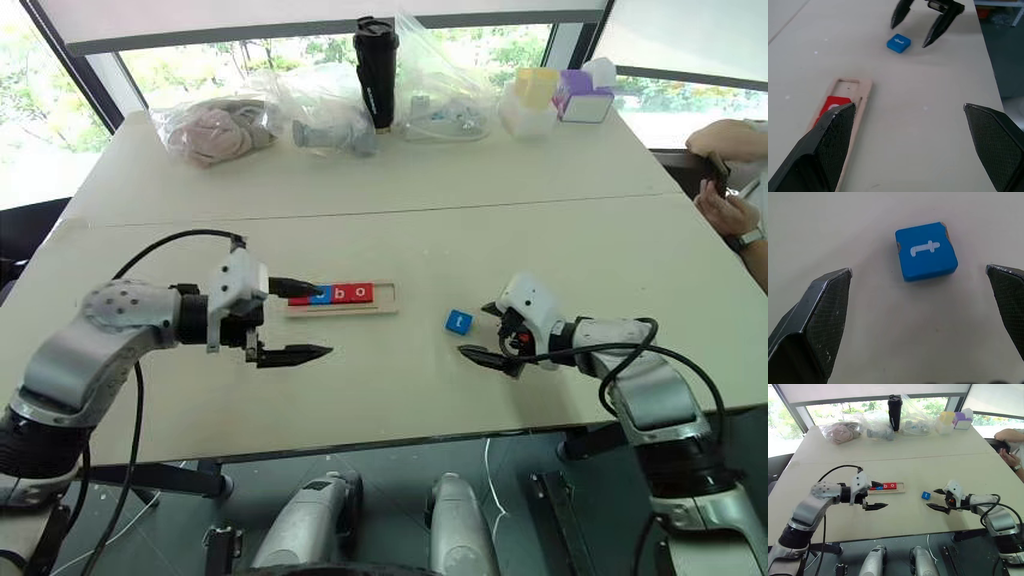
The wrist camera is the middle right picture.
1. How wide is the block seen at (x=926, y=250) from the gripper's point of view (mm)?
29 mm
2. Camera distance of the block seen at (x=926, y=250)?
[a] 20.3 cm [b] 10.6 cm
b
